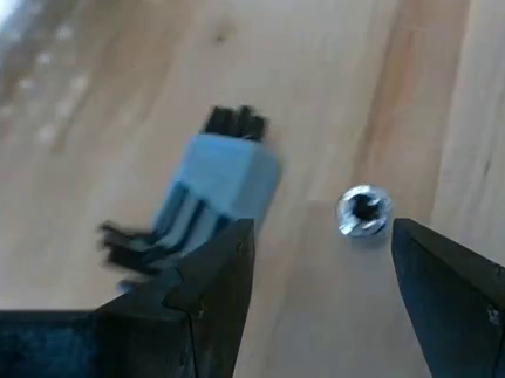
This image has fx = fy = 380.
(1) Please say whether the small steel socket is narrow enough for gripper fingers that open to 4 cm.
Solution: yes
(2) Picture the camera frozen in place: which way must the small steel socket move to reach the horizontal centre of the image?
Solution: left
